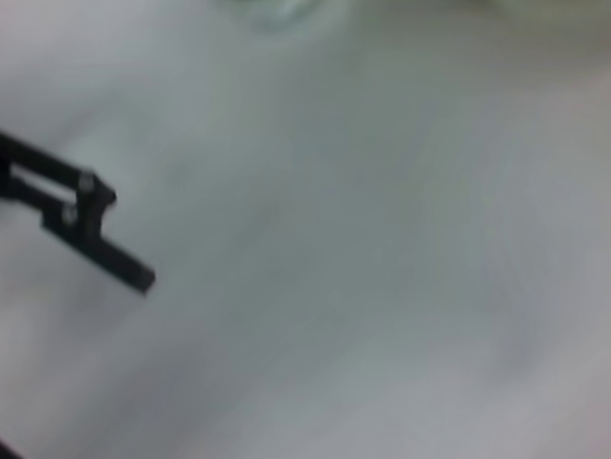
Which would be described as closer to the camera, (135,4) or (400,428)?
(400,428)

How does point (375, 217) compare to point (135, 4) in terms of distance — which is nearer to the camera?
point (375, 217)

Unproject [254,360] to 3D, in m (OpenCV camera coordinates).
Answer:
(-0.020, 0.050, 0.321)

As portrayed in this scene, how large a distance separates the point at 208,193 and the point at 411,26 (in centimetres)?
10.9

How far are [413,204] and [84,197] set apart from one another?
0.126 meters

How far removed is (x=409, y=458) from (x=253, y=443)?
2.31 inches

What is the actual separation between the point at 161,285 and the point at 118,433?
6.0cm

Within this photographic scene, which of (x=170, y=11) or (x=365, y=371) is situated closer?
(x=365, y=371)

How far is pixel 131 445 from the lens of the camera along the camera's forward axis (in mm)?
326

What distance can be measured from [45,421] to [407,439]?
5.75 inches

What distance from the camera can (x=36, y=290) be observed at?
356 mm

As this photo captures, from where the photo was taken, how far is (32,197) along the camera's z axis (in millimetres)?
257

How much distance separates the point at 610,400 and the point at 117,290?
0.634 feet

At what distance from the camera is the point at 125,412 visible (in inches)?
13.01

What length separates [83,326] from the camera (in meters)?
0.346

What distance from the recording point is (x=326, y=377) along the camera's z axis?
31.2 centimetres

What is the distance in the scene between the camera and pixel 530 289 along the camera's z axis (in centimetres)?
30.0

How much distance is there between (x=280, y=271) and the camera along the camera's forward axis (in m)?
0.328

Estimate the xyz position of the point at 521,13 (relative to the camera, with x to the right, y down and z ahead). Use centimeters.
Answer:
(8.5, -8.6, 32.9)

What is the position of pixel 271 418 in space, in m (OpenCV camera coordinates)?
(-0.013, 0.071, 0.313)

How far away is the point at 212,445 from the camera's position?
317 millimetres
